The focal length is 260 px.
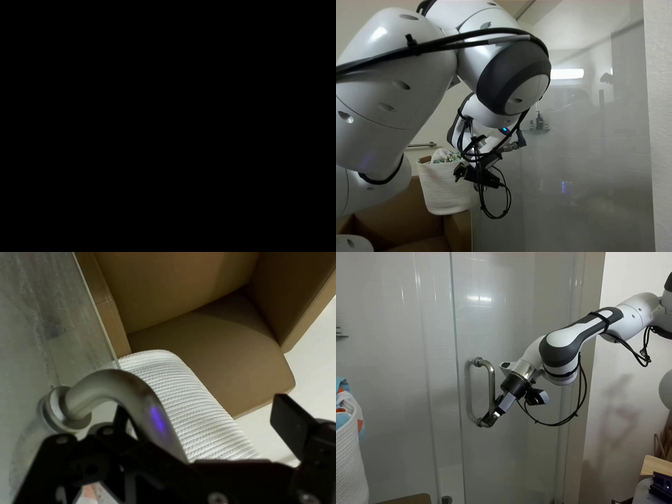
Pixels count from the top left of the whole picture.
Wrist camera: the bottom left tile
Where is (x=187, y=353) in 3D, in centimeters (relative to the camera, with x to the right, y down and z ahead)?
(7.3, -9.3, 96.9)

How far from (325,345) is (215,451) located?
960 mm

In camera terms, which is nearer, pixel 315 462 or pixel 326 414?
pixel 315 462

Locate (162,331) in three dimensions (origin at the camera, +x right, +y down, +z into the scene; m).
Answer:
(-0.023, -0.177, 0.975)

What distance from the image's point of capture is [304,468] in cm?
8.6

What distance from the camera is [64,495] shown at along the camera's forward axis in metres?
0.082

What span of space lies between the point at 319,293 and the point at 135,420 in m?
0.809

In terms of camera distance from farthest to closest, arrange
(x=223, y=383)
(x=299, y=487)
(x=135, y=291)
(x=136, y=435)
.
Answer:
(x=223, y=383) > (x=135, y=291) > (x=136, y=435) > (x=299, y=487)

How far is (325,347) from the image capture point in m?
1.169

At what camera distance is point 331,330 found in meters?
1.192

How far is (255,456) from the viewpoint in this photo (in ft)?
1.754

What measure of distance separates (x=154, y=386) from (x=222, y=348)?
0.513 metres

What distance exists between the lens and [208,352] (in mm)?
980

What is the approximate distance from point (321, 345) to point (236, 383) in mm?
497

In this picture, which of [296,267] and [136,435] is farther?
[296,267]

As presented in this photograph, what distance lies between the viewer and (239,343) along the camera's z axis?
997 millimetres

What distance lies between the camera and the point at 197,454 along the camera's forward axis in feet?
1.541

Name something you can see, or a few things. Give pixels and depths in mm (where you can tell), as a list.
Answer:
- bar [140, 398]
- brown armchair [220, 353]: 984 mm
